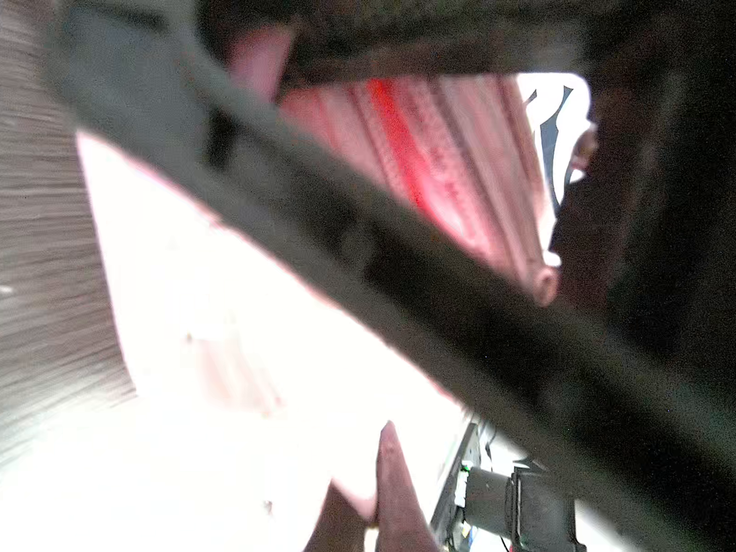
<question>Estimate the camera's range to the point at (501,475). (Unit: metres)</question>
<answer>approx. 0.398 m</answer>
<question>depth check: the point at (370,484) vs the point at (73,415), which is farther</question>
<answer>the point at (73,415)</answer>
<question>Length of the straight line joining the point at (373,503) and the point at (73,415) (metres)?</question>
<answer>approx. 0.109 m</answer>
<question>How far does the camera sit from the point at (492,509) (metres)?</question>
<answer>approx. 0.386 m</answer>
